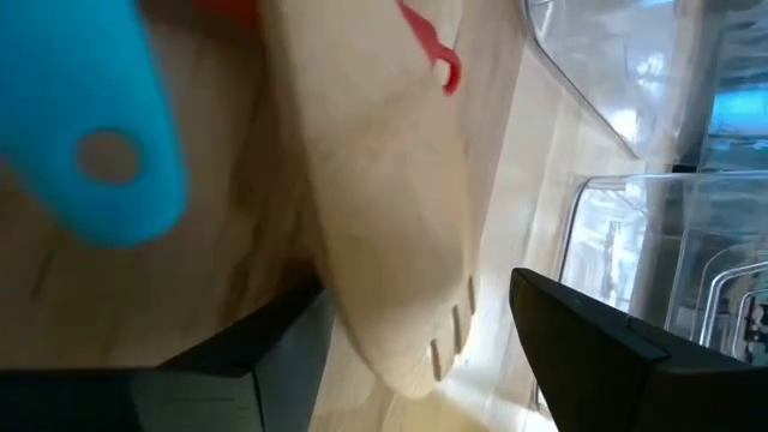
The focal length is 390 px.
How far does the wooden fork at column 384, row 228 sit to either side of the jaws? Left 1.2 cm
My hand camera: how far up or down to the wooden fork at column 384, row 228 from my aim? Up 2.7 cm
